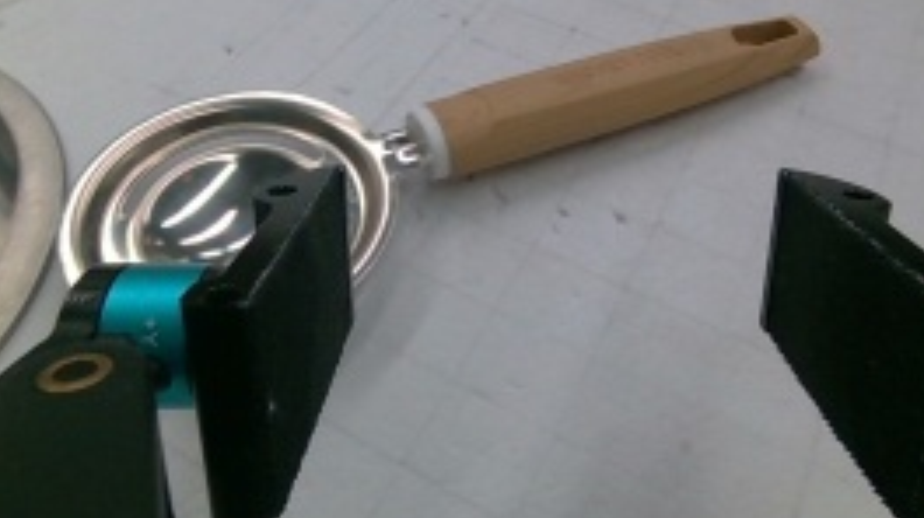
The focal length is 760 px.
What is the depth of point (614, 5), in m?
0.246
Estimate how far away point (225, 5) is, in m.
0.237
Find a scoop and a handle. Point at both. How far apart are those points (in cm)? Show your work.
Scoop: pixel (159, 204), depth ≈ 17.7 cm
Handle: pixel (561, 106), depth ≈ 19.2 cm
Difference across the image ≈ 9.8 cm
Depth difference = 19.2 - 17.7 = 1.5 cm
Distance = √(difference across the image² + depth difference²) = √(9.8² + 1.5²) = 9.9 cm
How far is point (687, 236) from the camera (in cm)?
18.8
